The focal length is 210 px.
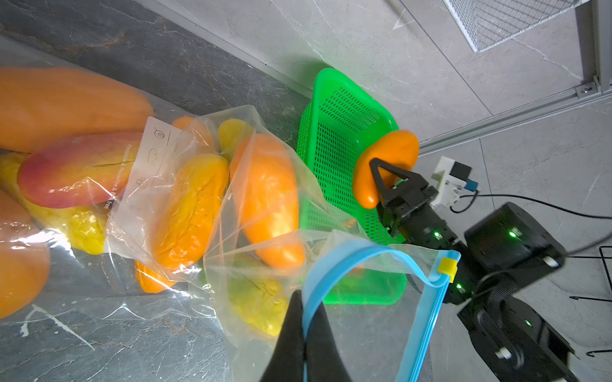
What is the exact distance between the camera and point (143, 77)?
0.30 meters

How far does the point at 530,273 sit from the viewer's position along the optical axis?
0.22 m

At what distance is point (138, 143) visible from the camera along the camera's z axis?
0.684 feet

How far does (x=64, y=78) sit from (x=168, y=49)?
0.16 metres

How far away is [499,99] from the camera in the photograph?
0.53m

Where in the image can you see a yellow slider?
(448, 266)

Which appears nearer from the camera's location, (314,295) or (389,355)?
(314,295)

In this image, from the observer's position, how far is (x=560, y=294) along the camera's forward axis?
0.48 meters

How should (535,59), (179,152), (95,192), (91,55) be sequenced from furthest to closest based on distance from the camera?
(535,59), (91,55), (179,152), (95,192)

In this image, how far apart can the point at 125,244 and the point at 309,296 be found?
204 mm

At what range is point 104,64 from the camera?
0.27 meters

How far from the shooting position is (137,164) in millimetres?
203

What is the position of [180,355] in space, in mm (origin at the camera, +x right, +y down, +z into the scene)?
(-152, 196, 259)

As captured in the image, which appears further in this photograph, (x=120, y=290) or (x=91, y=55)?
(x=91, y=55)

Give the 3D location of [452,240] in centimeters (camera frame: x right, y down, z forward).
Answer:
(19.4, 7.1, 28.2)

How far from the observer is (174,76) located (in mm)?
322

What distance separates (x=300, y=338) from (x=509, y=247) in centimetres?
27.5

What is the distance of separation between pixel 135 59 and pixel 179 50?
0.07 m
